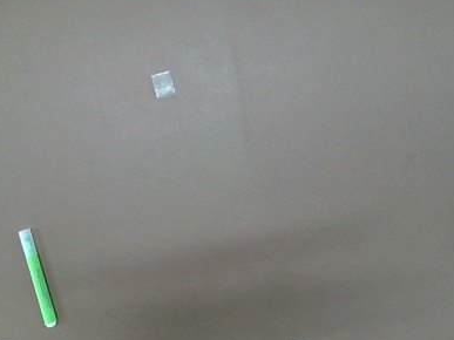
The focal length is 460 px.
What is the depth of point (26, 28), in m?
0.575
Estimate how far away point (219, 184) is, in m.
0.577
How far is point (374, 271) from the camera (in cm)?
57.5
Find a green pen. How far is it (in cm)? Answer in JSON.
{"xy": [25, 235], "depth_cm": 59.1}
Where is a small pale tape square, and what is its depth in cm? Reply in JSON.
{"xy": [161, 80], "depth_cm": 57.2}
